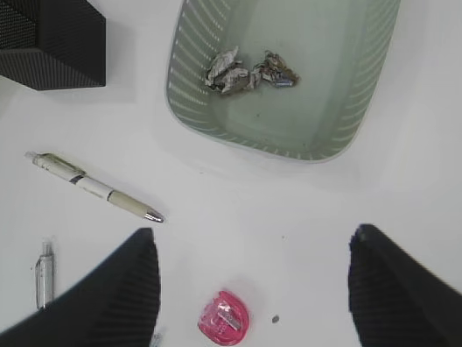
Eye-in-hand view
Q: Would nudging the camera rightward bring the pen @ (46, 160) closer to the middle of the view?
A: No.
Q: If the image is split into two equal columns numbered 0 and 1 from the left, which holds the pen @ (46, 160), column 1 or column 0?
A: Column 0.
